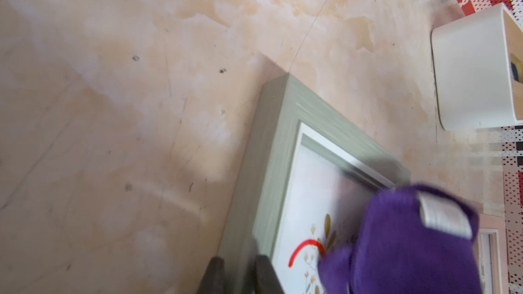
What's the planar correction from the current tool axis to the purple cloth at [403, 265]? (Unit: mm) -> right by 89 and down by 24
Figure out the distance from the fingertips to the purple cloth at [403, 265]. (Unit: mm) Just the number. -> 94
